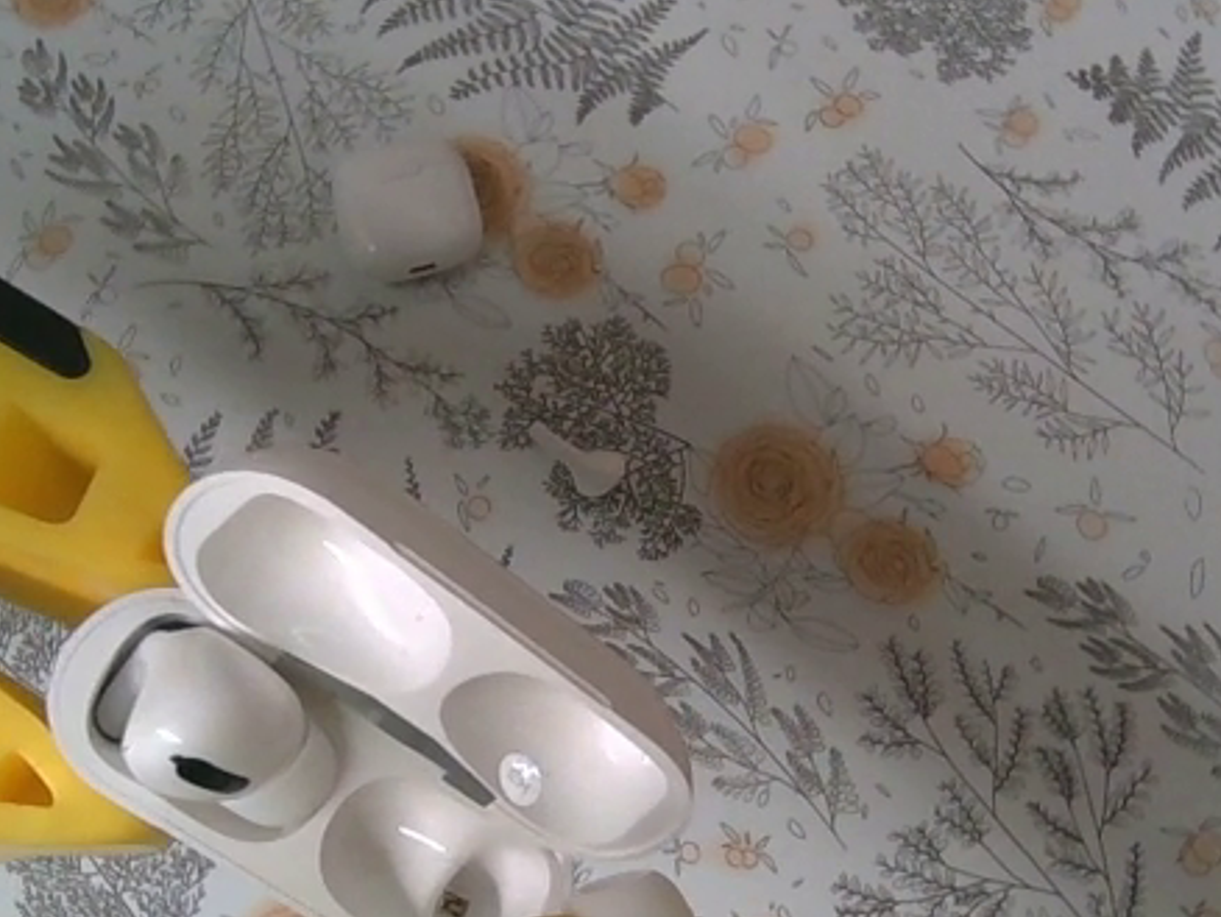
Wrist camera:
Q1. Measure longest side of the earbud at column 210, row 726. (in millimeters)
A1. 24 millimetres

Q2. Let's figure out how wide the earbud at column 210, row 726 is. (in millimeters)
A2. 15 millimetres

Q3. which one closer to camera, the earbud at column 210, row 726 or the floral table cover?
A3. The earbud

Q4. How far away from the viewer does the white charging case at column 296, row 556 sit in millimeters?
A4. 104 millimetres

